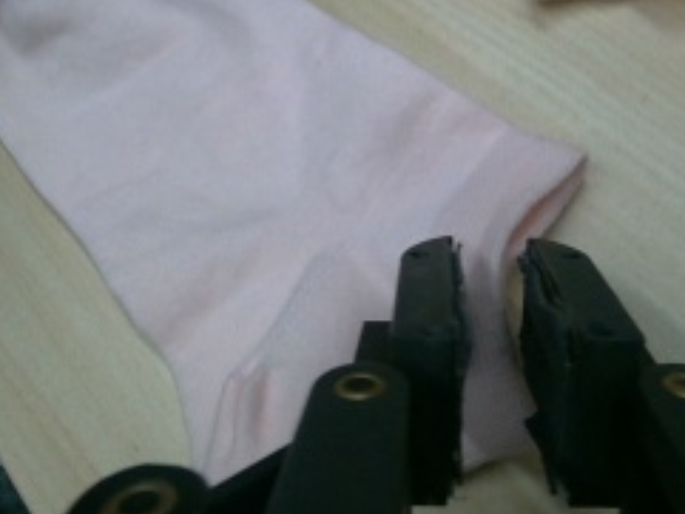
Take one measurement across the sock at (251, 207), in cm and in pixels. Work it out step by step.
Physical size ≈ 8.3 cm
Opposite edges: (165, 359), (351, 33)
Size in pixels = √((351 - 165)² + (359 - 33)²) = 375 px
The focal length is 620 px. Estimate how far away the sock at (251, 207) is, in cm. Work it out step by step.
Depth = focal length · physical size / size in pixels = 620 · 8.3 / 375 = 13.7 cm
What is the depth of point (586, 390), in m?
0.07
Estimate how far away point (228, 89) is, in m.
0.15
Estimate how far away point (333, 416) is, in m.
0.06
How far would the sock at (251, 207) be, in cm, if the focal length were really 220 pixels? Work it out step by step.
Depth = focal length · physical size / size in pixels = 220 · 8.3 / 375 = 4.9 cm
